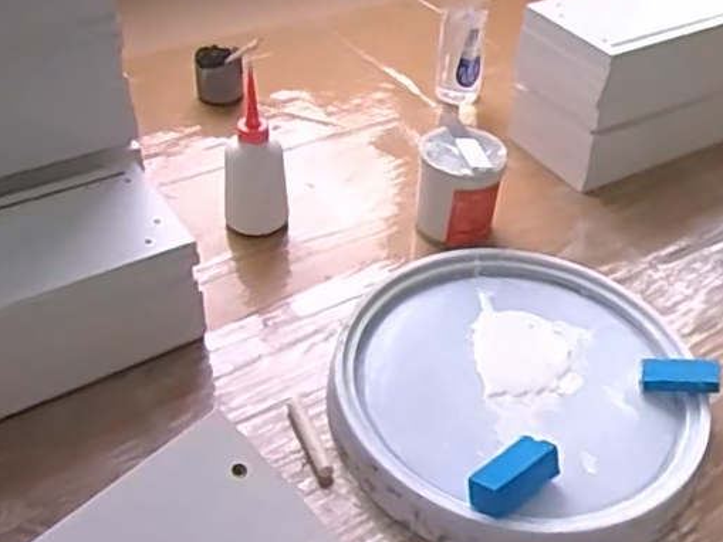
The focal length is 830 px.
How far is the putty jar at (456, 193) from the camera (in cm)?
82.0
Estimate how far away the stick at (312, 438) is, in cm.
62.7
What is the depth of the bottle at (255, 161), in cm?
79.4
